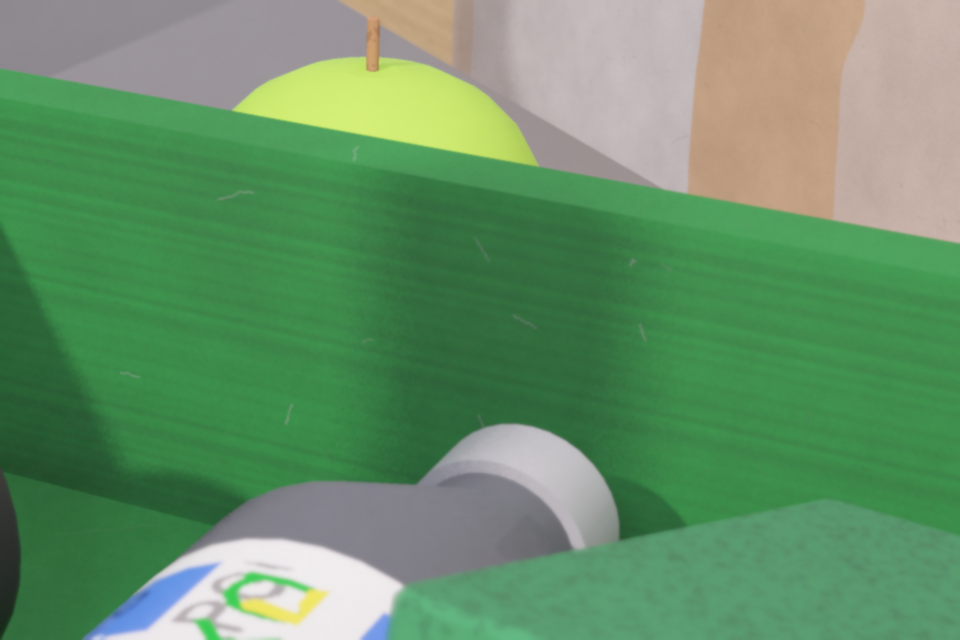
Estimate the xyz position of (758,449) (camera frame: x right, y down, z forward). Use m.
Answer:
(0.043, 0.020, 0.339)

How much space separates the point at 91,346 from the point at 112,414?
13 mm

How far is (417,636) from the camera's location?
7.66 inches

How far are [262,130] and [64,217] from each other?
0.040 meters

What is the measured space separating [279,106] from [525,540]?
0.480 ft

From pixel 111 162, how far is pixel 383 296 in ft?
0.172

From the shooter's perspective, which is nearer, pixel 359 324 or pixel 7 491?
pixel 7 491

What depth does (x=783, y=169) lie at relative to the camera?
80.3cm

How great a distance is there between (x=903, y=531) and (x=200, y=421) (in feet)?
0.505

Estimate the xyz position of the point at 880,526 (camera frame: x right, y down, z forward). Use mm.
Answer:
(48, 25, 263)

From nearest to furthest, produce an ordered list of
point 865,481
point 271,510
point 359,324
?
point 271,510
point 865,481
point 359,324

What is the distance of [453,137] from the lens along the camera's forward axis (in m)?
0.410

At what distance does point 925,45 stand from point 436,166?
16.08 inches

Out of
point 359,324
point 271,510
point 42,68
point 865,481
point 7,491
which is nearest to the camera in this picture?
point 271,510

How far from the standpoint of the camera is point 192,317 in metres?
0.373

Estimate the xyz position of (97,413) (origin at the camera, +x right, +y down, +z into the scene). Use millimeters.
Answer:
(-67, 16, 389)

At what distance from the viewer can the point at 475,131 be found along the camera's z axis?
1.361ft

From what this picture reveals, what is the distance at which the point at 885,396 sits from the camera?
327 millimetres

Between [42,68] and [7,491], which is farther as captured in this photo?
[42,68]

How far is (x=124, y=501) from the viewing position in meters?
0.394

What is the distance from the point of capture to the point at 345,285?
359 mm

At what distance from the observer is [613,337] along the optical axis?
34.2cm

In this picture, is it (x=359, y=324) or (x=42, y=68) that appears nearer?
(x=359, y=324)
